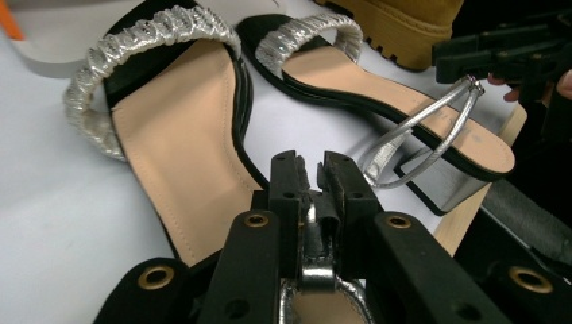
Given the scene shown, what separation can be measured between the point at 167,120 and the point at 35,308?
102 mm

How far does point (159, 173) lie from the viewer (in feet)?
0.503

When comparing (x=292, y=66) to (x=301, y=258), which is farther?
(x=292, y=66)

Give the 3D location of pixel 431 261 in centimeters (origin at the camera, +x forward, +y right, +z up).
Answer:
(5.8, 2.9, -2.0)

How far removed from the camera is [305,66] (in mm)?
255

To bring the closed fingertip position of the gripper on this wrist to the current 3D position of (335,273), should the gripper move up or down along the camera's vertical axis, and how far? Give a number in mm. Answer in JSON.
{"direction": "down", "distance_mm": 23}

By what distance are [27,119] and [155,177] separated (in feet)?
0.304

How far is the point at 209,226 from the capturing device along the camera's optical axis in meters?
0.135

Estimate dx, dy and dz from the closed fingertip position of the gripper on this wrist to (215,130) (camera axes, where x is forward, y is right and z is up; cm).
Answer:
(4.8, -4.9, 2.5)

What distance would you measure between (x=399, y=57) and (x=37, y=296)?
0.353 m

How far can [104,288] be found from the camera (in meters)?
0.134

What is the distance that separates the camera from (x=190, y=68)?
172 millimetres

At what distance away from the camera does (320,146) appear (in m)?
0.226

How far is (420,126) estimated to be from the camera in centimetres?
20.1

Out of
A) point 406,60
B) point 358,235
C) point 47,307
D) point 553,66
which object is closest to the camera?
point 358,235

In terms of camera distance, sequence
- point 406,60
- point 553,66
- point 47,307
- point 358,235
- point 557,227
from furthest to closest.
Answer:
point 557,227 → point 406,60 → point 553,66 → point 47,307 → point 358,235

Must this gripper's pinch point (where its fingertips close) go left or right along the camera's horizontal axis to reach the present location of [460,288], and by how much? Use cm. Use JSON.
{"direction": "right", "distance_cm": 2.1}

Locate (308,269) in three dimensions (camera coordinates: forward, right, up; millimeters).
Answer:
(80, 6, -29)

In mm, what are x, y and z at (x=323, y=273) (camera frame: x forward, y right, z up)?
(80, 10, -30)

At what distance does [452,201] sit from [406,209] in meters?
0.033

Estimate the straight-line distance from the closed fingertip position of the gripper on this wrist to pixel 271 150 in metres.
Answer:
0.100

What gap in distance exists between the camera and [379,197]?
21.2 cm

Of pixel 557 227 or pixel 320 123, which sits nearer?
pixel 320 123

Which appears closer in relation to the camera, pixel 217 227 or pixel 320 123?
pixel 217 227

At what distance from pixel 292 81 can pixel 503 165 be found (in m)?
0.161

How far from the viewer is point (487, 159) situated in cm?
18.8

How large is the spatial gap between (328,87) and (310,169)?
7.8 cm
